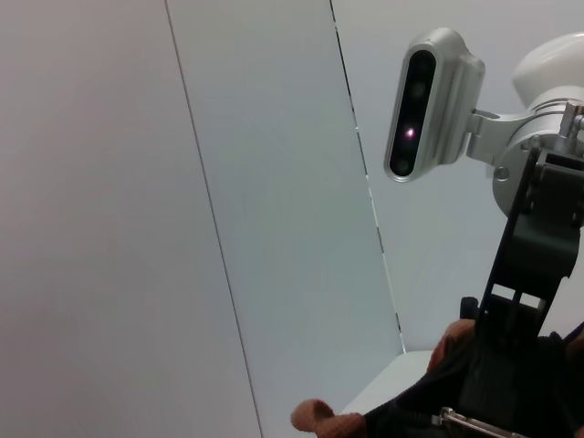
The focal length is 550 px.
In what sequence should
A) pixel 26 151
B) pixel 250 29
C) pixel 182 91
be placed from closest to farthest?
1. pixel 26 151
2. pixel 182 91
3. pixel 250 29

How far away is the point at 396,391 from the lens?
2.582ft

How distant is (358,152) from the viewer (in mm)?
905

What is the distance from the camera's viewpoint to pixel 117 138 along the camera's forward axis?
1.651 ft

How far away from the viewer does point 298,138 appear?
2.497 ft

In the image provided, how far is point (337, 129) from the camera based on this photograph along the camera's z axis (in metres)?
0.86

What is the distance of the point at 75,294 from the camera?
447mm

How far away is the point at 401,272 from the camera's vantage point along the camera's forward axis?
92.3cm

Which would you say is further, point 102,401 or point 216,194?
point 216,194

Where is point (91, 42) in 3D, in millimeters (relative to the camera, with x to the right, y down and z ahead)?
(-171, -158, 494)

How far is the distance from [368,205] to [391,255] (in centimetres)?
9.3

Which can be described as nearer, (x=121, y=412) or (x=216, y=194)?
(x=121, y=412)

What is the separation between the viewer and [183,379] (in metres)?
0.53

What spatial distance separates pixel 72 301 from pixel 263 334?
25.2 centimetres

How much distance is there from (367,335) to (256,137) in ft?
1.18

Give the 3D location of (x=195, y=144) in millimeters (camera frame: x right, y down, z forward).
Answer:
(-96, -82, 589)

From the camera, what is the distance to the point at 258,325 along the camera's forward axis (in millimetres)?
634

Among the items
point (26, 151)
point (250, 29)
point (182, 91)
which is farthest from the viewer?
point (250, 29)

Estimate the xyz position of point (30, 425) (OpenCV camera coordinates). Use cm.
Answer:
(-18.2, 14.6, 40.1)

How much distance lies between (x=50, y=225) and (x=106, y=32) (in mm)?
191

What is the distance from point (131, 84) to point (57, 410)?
0.957 feet

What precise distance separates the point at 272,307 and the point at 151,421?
0.691ft

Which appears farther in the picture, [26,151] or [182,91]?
[182,91]
